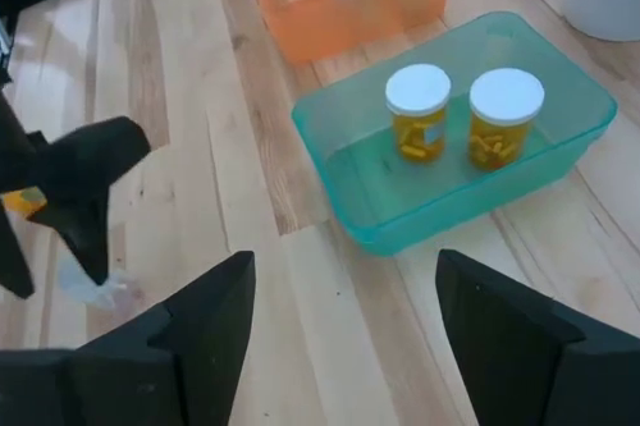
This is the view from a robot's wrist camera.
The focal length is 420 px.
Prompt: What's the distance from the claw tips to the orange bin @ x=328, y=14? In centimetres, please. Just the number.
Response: 33.9

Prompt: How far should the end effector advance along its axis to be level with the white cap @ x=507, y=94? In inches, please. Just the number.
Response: 7.3

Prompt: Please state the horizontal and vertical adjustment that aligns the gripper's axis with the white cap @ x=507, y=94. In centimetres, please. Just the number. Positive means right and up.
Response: [12.4, 2.5]

